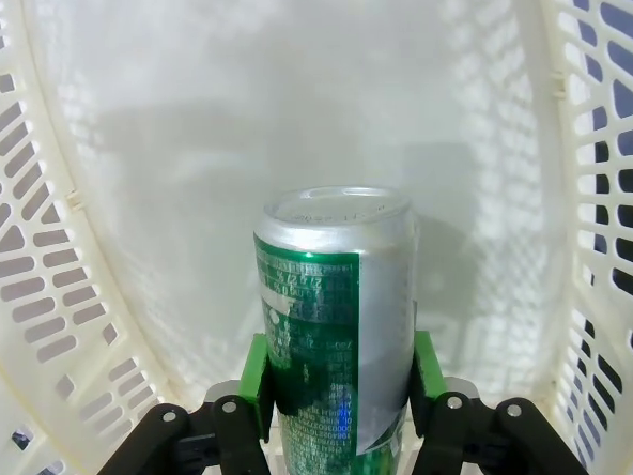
Check whether the distance from the camera to the slotted walls at pixel column 57, row 247 exceeds 7 cm. Return a boolean.
true
Hey, which is nearer the camera, the point at column 356, row 346 or the point at column 66, row 352? Reply in plain English.
The point at column 356, row 346, by the look of it.
Out of the basket can at pixel column 334, row 322 and the point at column 370, row 152, which one is the farther away? Answer in a sentence.
The point at column 370, row 152 is the more distant one.
what depth is the point at column 466, row 89 at
Tell me briefly.
Roughly 13.4 cm.
Am I right that the point at column 165, row 315 is closer to the camera than the point at column 551, row 89, or not? Return a boolean.
false
How far does the camera sit from the point at column 603, row 258? Tell me briefly.
Maybe 11.5 cm.
Between the point at column 603, row 258 and the basket can at pixel column 334, row 322, what's the distance? Tell me briefly.
Approximately 10.3 cm.
